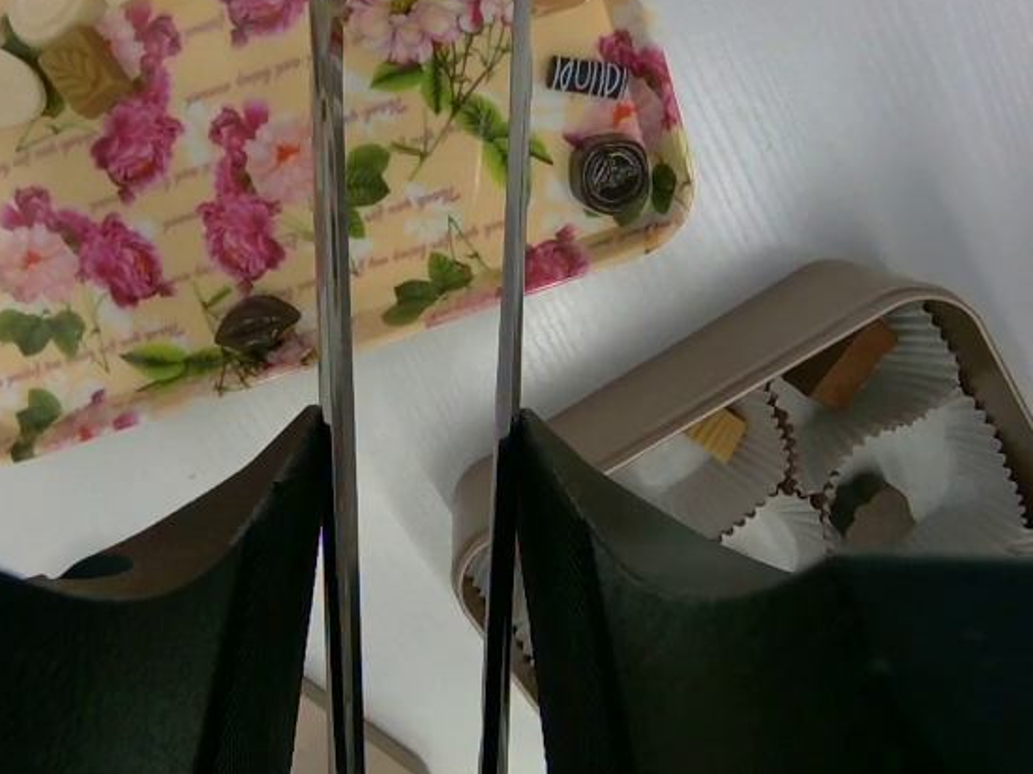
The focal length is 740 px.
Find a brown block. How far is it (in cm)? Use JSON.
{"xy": [838, 370], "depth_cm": 25.4}
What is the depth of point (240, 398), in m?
0.289
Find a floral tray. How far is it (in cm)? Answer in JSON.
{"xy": [51, 274], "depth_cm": 27.7}
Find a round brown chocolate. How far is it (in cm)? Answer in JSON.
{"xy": [610, 163], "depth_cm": 24.6}
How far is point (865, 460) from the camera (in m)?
0.280
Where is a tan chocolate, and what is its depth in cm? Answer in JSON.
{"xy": [81, 68], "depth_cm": 24.0}
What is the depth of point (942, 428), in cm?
27.0
